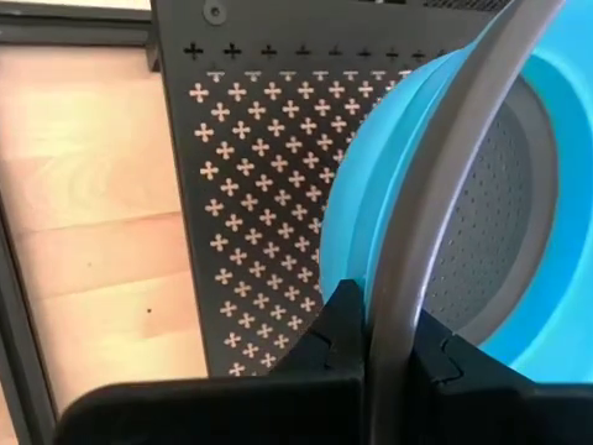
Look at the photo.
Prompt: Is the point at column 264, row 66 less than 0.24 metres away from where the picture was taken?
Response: yep

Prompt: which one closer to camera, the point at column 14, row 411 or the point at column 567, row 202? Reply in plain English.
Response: The point at column 567, row 202 is in front.

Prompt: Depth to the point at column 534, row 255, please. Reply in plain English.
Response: About 0.186 metres.

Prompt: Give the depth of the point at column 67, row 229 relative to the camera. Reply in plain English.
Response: About 0.282 metres.

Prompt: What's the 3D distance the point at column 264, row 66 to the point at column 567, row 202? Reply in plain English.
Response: Just about 0.154 metres.

